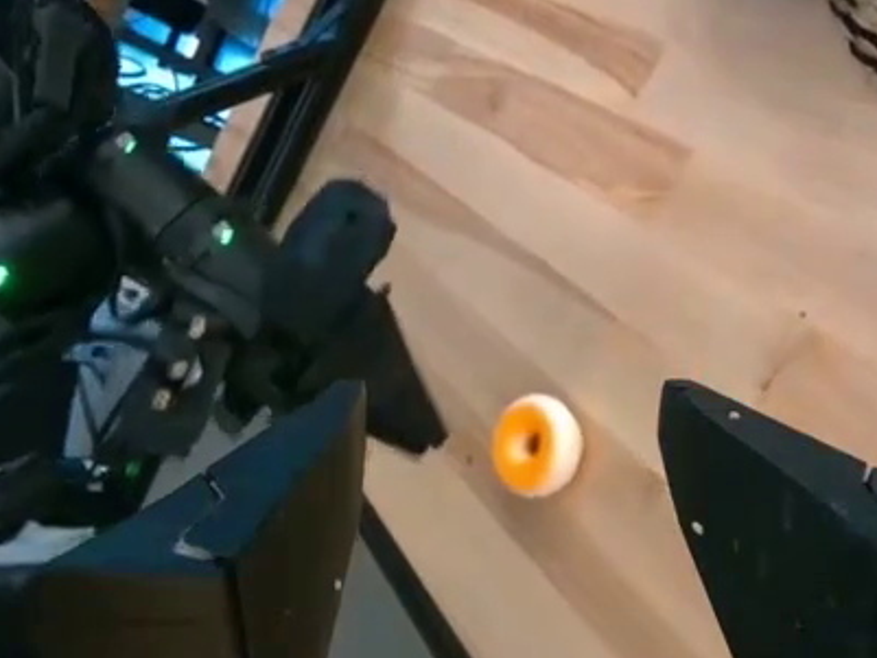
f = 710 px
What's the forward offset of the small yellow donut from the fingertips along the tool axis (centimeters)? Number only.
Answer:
20.5
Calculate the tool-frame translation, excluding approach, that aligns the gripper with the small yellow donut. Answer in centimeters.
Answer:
2.8 right / 13.4 down
